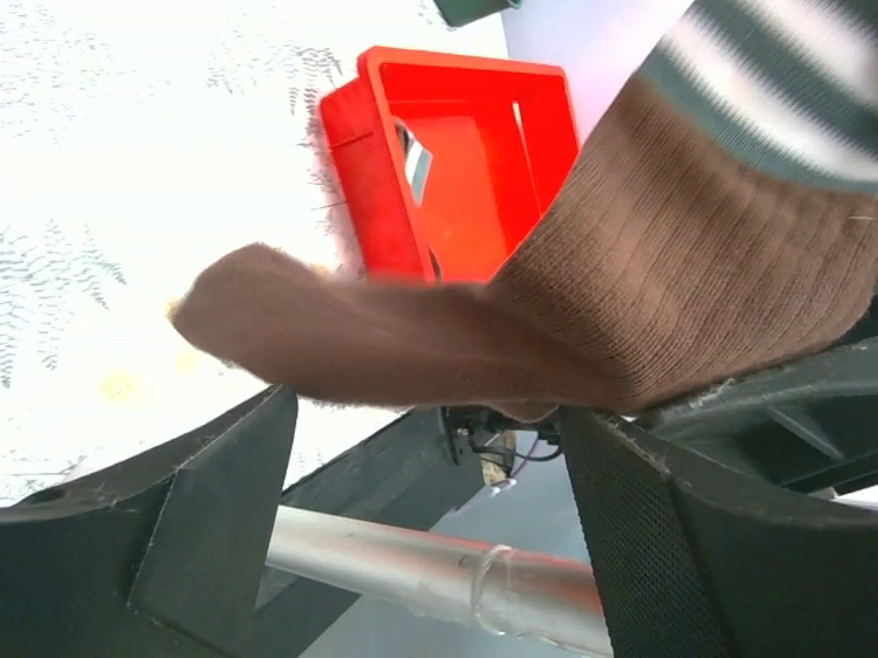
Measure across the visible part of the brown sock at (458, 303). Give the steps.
Actual span: about 13.8 cm
Edges: (254, 373), (803, 187)
Span in pixels = sqrt((803 - 254)^2 + (373 - 187)^2) = 580 px
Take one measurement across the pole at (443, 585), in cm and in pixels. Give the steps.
Actual span: about 2.1 cm
Edges: (436, 618), (455, 539)
Span in pixels = sqrt((455 - 436)^2 + (618 - 539)^2) = 81 px
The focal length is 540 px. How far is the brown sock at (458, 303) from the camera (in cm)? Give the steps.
Depth = focal length * actual span / span in pixels = 540 * 13.8 / 580 = 12.8 cm
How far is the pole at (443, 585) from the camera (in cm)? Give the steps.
Depth = focal length * actual span / span in pixels = 540 * 2.1 / 81 = 14.0 cm
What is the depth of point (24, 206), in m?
0.286
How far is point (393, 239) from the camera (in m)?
0.457
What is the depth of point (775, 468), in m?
0.155
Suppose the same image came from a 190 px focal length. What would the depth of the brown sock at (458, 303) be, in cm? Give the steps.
Depth = focal length * actual span / span in pixels = 190 * 13.8 / 580 = 4.5 cm
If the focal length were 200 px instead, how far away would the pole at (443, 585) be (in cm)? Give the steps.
Depth = focal length * actual span / span in pixels = 200 * 2.1 / 81 = 5.2 cm
